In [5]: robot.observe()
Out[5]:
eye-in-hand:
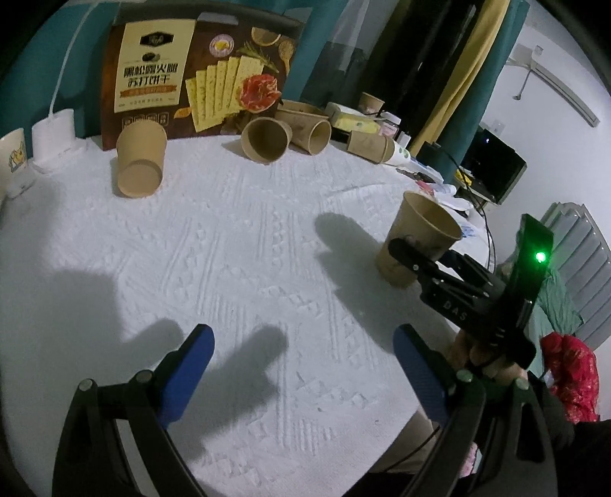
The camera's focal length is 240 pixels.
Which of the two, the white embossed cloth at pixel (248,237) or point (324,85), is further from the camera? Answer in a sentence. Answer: Of the pair the white embossed cloth at pixel (248,237) and point (324,85), the one farther out is point (324,85).
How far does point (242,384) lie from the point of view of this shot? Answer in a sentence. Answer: The camera's distance to point (242,384) comes out to 0.135 meters.
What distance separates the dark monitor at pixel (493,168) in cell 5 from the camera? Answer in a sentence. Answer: Along the camera's viewing axis, the dark monitor at pixel (493,168) in cell 5 is 1.270 meters out.
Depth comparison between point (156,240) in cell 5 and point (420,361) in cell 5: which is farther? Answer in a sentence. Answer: Between point (420,361) in cell 5 and point (156,240) in cell 5, the one that lies farther from the camera is point (156,240) in cell 5.
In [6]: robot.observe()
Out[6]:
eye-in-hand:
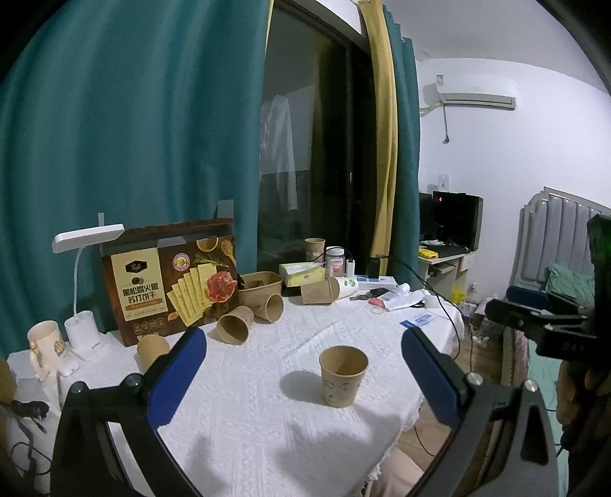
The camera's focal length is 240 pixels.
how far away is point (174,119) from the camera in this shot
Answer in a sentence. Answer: The photo places point (174,119) at a depth of 0.473 meters.
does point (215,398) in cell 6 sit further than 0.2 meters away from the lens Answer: Yes
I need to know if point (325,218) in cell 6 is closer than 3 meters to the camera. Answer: Yes
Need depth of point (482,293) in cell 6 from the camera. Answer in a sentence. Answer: Looking through the camera, point (482,293) in cell 6 is about 1.719 meters away.
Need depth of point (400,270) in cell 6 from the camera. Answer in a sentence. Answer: Point (400,270) in cell 6 lies at roughly 1.222 meters from the camera.
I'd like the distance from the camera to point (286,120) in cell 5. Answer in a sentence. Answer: The estimated depth of point (286,120) in cell 5 from the camera is 0.405 meters.
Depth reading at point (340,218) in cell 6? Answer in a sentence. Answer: The distance between the lens and point (340,218) in cell 6 is 1.346 meters.
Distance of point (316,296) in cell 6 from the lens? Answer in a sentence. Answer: Point (316,296) in cell 6 has a depth from the camera of 0.663 meters.
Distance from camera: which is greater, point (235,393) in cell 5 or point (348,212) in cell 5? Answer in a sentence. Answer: Of point (235,393) in cell 5 and point (348,212) in cell 5, the more distant from the viewpoint is point (348,212) in cell 5.
